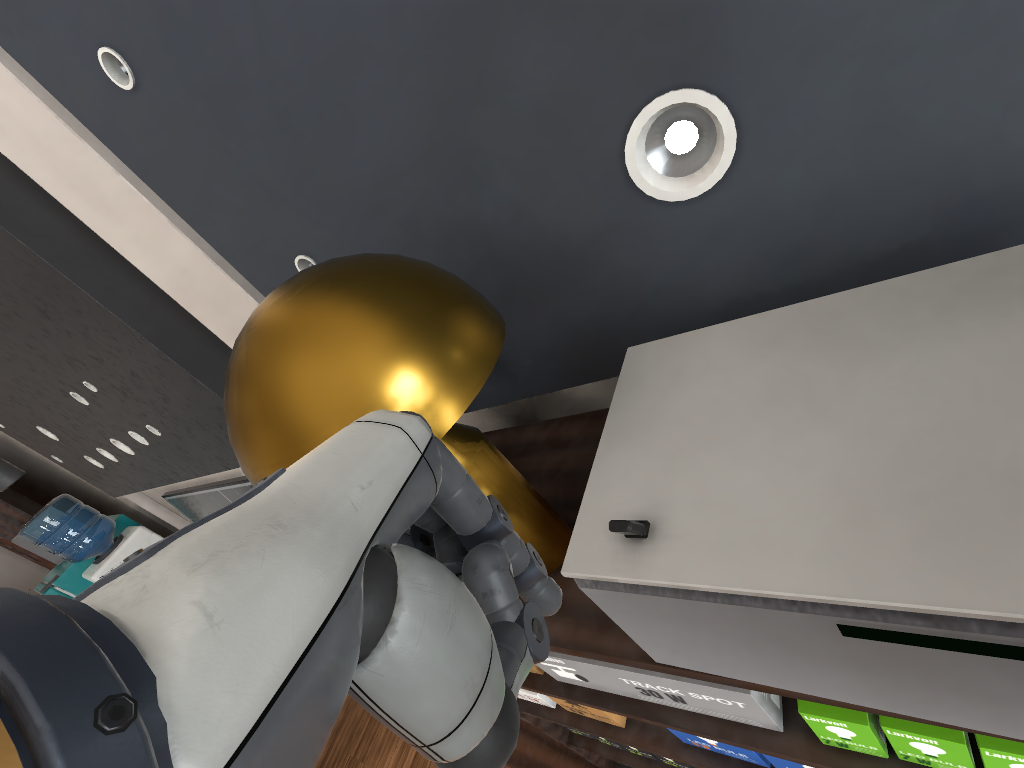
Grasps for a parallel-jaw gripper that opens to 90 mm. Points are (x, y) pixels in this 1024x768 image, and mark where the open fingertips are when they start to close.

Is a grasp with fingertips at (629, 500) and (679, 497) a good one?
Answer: No

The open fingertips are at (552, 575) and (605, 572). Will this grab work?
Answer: No

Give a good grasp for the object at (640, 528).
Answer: [[606, 523], [667, 549]]

